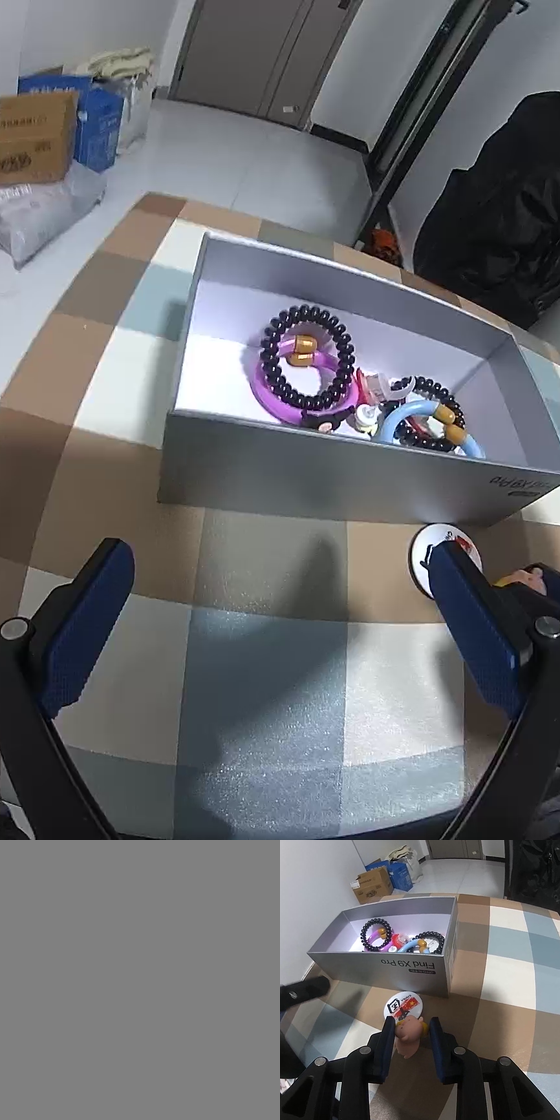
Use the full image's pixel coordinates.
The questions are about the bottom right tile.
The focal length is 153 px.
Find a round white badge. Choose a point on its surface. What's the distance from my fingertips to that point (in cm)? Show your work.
Where the fingertips would meet: at (414, 1023), depth ≈ 12.9 cm
Round white badge: at (404, 1004), depth ≈ 15.3 cm
Ahead = object depth - fingertip depth = 15.3 - 12.9 = 2.4 cm
Right of the fingertips ≈ -1.0 cm
Down from the fingertips ≈ -1.3 cm
Distance = √(ahead² + right² + down²) = √(2.4² + (-1.0)² + (-1.3)²) = 2.9 cm
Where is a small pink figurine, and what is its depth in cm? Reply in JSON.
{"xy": [409, 1039], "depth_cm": 11.1}
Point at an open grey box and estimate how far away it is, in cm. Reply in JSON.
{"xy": [384, 971], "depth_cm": 14.3}
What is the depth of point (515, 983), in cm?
13.8
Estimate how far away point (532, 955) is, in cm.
14.8
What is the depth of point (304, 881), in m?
0.623
